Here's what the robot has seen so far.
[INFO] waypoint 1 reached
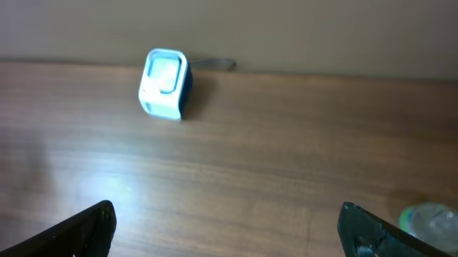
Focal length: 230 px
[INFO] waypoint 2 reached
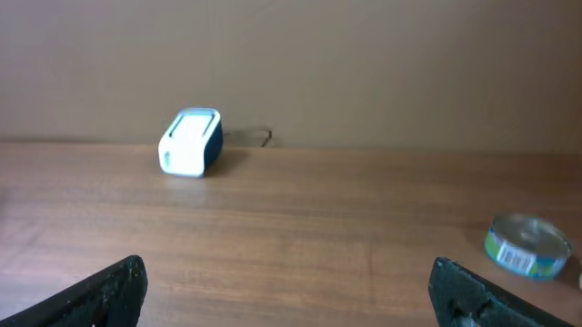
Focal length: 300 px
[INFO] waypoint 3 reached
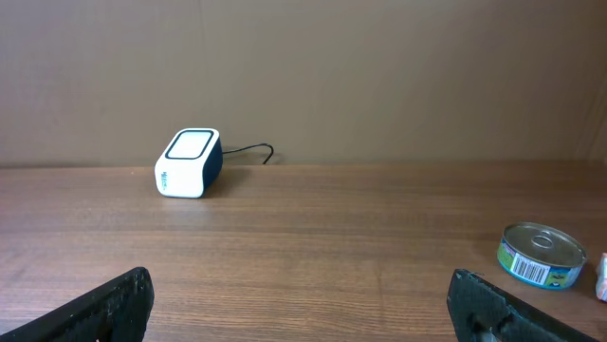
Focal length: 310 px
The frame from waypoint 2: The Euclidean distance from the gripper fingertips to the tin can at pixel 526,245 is 35.7cm.
